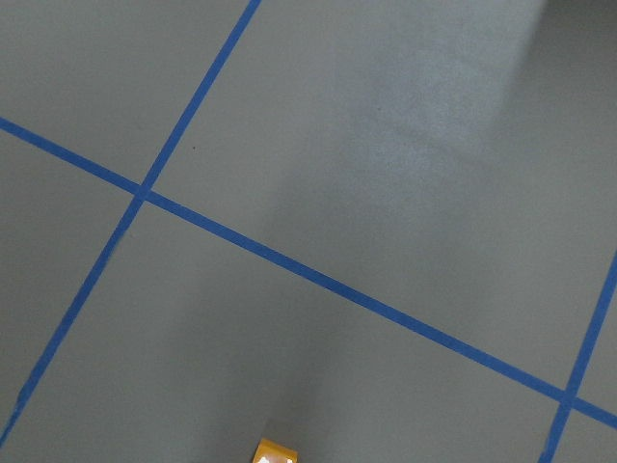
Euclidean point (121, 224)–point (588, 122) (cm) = 43
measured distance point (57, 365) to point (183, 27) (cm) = 32
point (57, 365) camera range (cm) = 37
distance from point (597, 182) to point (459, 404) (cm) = 23
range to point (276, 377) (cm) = 37
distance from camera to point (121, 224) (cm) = 39
